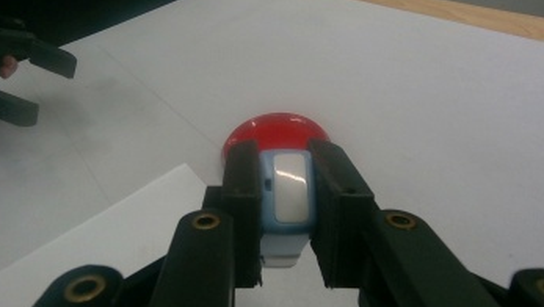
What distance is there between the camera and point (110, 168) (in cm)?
27.2

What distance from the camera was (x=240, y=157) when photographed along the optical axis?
93 mm

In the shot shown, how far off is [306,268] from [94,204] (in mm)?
162

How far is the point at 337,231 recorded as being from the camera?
0.077 metres

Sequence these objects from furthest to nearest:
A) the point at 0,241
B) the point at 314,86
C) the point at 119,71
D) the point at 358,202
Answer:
the point at 119,71
the point at 314,86
the point at 0,241
the point at 358,202

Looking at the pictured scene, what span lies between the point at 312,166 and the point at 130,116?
0.275 m

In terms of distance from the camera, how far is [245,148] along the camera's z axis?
9.9 centimetres

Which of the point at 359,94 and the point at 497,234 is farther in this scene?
the point at 359,94

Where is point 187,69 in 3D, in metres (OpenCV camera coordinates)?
(-0.095, -0.094, 0.374)

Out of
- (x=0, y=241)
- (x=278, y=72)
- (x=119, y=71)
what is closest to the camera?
(x=0, y=241)

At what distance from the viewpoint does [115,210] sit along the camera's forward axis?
0.781 feet

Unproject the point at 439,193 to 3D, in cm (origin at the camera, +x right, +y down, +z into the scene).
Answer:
(10.4, 2.5, 21.8)

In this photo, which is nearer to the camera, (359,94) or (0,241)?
(0,241)

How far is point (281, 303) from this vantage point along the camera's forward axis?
0.180 m

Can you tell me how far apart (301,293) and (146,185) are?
140mm

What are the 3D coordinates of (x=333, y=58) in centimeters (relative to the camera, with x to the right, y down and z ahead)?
(6.2, -9.8, 35.4)

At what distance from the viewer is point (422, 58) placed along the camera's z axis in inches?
13.07

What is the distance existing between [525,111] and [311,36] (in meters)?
0.221

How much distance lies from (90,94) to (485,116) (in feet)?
1.229

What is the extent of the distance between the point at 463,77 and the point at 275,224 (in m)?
0.283

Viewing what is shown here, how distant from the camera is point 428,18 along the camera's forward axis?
391 millimetres

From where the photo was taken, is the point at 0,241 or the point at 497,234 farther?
the point at 0,241

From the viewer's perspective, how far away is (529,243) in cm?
18.9
